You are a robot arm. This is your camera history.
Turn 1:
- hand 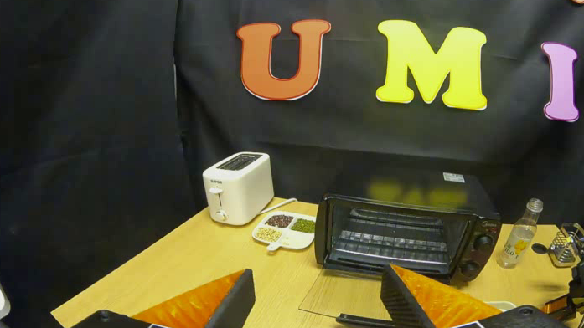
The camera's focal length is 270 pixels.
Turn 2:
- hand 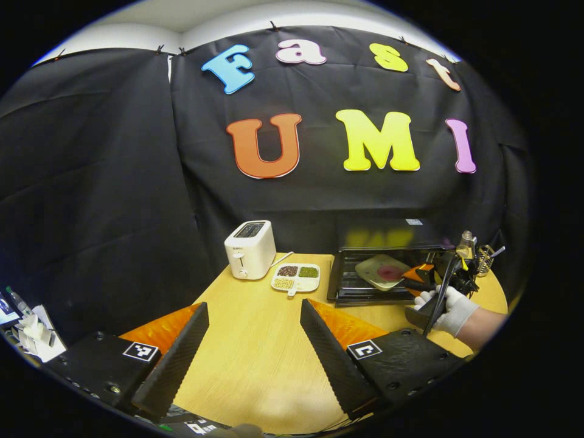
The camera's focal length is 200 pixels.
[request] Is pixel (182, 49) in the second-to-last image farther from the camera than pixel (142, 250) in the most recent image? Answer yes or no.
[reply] yes
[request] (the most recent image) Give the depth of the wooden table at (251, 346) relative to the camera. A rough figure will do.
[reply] 34 centimetres
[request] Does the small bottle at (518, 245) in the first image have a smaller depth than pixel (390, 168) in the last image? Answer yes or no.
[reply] yes
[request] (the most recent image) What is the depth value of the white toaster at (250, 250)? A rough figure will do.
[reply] 56 centimetres
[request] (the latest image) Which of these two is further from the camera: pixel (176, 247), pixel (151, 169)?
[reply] pixel (176, 247)
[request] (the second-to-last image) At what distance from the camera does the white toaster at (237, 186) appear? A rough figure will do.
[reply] 63 centimetres
